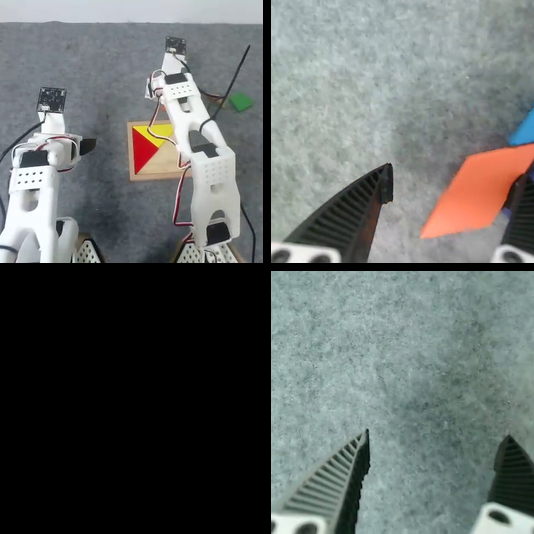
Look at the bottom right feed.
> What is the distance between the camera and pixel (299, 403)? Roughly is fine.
It's about 17 cm away.
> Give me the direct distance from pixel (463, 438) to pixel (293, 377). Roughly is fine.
roughly 12 cm
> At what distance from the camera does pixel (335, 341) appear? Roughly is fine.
It's about 17 cm away.
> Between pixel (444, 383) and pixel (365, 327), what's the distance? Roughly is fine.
Roughly 7 cm in a straight line.
